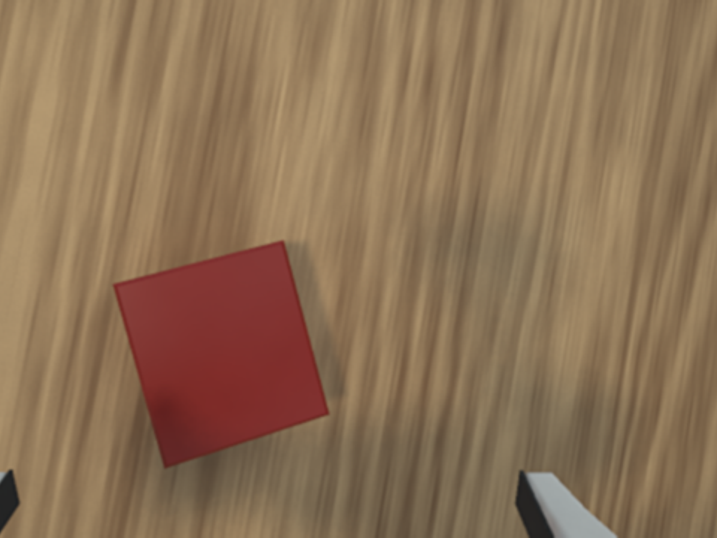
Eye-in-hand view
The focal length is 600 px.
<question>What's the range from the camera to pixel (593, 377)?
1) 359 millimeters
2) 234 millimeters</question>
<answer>2)</answer>
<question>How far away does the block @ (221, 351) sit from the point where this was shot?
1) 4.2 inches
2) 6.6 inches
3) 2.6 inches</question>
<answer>2)</answer>
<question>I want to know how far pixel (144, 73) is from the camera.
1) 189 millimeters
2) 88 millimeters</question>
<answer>1)</answer>
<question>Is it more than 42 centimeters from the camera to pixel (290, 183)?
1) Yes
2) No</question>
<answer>2)</answer>
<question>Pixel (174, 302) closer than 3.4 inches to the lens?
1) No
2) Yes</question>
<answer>1)</answer>
